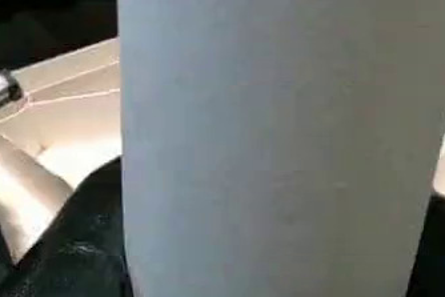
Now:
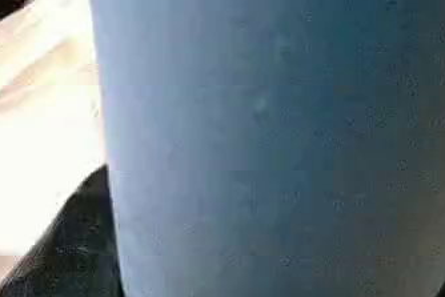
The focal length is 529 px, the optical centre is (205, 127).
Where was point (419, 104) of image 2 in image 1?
moved
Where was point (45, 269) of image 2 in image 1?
on the gripper
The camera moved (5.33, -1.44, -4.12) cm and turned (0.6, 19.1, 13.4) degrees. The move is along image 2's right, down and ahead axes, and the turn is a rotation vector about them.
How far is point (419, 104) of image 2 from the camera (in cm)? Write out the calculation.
Match in image 1: it moved, so can't triangulate
Depth by eye ≈ 4.6 cm
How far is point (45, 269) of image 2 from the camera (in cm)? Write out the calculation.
Match in image 1: it moves with the camera, so can't triangulate
Depth by eye ≈ 7.1 cm
